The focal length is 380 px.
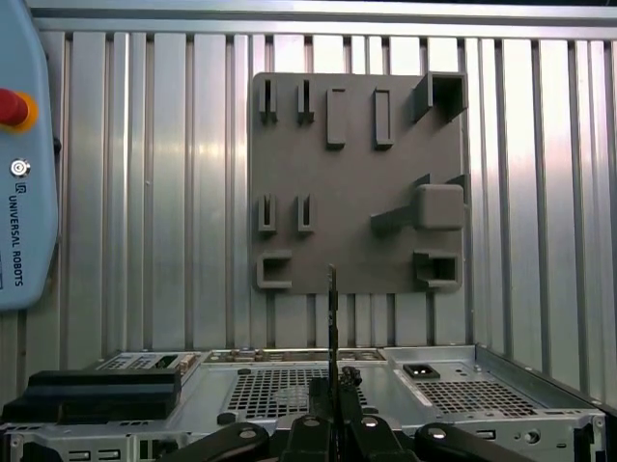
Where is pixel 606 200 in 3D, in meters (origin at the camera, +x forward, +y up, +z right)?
(0.395, 0.032, 0.311)

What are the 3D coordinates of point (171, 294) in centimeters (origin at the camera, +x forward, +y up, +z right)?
(36.7, -6.1, -13.2)

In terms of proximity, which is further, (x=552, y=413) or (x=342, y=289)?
(x=342, y=289)

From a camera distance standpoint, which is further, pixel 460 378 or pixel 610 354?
pixel 610 354

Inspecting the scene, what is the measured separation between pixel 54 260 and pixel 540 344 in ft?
1.59

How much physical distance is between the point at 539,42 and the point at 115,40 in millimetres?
436

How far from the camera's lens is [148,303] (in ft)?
1.20

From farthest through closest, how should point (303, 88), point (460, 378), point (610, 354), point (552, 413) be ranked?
point (610, 354), point (303, 88), point (460, 378), point (552, 413)

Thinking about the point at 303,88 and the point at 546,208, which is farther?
the point at 546,208

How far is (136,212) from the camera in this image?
1.214 feet

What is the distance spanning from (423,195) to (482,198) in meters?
0.18

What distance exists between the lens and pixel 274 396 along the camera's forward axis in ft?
0.82

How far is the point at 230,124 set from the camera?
37.9 centimetres

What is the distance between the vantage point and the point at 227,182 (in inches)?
14.80

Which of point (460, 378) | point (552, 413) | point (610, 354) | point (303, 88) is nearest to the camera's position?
point (552, 413)

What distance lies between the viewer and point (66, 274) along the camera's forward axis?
1.187ft

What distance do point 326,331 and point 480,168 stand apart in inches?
8.90

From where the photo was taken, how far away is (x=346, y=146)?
37.8 cm

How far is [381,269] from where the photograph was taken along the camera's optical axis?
14.74 inches

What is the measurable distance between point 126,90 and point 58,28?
0.09 metres

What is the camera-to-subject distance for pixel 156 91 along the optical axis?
0.38m

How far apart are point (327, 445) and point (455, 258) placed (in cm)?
27.4

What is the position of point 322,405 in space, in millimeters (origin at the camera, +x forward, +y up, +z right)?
(133, -61, 5)
